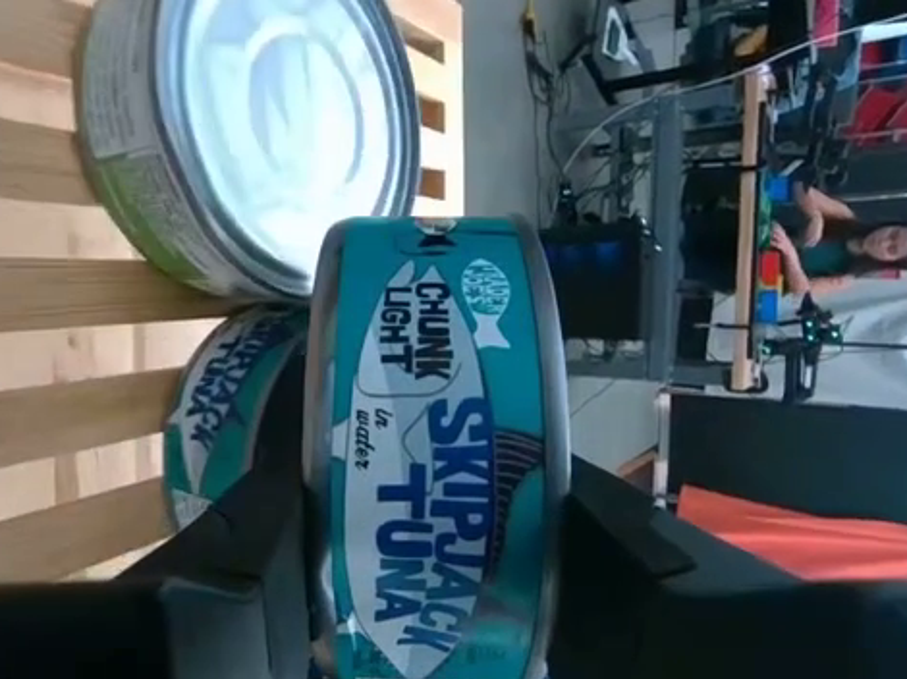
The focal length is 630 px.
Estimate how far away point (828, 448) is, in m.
2.221
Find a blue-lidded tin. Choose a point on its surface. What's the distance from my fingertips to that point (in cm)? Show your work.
Where the fingertips would meet: at (426, 455), depth ≈ 10.9 cm
Blue-lidded tin: at (437, 384), depth ≈ 8.2 cm
Ahead = object depth − fingertip depth = 8.2 − 10.9 = -2.7 cm
Right of the fingertips ≈ -0.1 cm
Down from the fingertips ≈ -1.4 cm
Distance = √(ahead² + right² + down²) = √((-2.7)² + (-0.1)² + (-1.4)²) = 3.0 cm
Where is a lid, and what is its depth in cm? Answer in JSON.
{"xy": [286, 103], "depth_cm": 14.0}
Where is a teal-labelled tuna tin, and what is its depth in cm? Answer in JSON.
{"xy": [222, 417], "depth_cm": 14.1}
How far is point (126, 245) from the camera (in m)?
0.143
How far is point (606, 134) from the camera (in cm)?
312.0
